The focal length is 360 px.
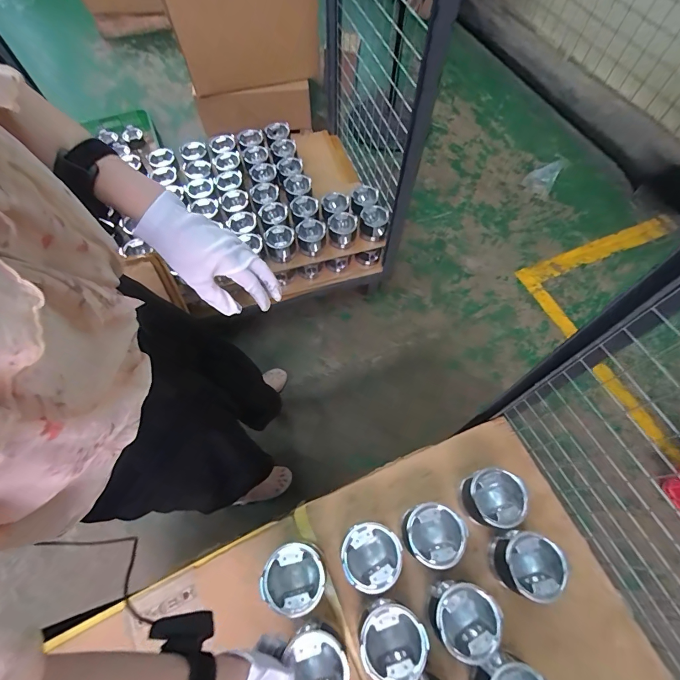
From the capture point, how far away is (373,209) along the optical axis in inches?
49.84

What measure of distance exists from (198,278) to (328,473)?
1.024 m

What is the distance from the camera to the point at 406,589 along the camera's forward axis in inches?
26.46

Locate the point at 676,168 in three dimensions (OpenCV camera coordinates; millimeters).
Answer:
(1736, -886, 1865)

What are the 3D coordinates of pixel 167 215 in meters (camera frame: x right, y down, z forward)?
(-0.186, -0.134, 0.391)

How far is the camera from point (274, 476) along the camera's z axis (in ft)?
4.014

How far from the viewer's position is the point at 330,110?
1.583 m

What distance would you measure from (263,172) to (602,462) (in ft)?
4.399

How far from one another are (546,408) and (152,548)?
1.137m

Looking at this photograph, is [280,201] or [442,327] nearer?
[280,201]

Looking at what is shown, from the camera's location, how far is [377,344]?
4.891ft

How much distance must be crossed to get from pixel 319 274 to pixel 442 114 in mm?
1556

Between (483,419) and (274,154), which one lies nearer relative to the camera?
(483,419)

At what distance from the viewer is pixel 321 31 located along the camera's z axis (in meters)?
1.776

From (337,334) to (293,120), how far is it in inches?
43.85

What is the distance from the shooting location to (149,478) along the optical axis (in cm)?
39.7

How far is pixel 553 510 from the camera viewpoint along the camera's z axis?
710 mm

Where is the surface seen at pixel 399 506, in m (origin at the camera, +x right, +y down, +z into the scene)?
(0.118, 0.332, 0.720)

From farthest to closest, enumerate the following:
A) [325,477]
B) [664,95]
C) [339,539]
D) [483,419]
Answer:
[664,95], [325,477], [483,419], [339,539]

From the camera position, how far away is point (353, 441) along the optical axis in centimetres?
134.8

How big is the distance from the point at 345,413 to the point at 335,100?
1.272m

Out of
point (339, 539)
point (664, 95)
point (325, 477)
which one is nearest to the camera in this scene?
point (339, 539)

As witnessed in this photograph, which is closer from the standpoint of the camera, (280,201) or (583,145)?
(280,201)
